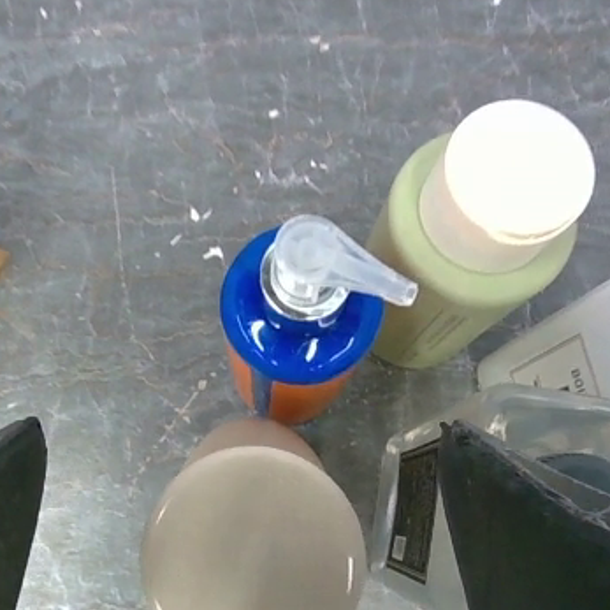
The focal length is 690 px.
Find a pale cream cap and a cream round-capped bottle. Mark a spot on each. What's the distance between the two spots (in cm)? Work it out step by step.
Pale cream cap: pixel (512, 183), depth ≈ 21.3 cm
Cream round-capped bottle: pixel (477, 224), depth ≈ 21.2 cm
Gap across the image ≈ 1.7 cm
Depth gap = 21.3 - 21.2 = 0.1 cm
Straight-line distance = √(gap across the image² + depth gap²) = √(1.7² + 0.1²) = 1.7 cm
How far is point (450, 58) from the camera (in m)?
0.396
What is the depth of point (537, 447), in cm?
19.4
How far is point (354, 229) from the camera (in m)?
0.376
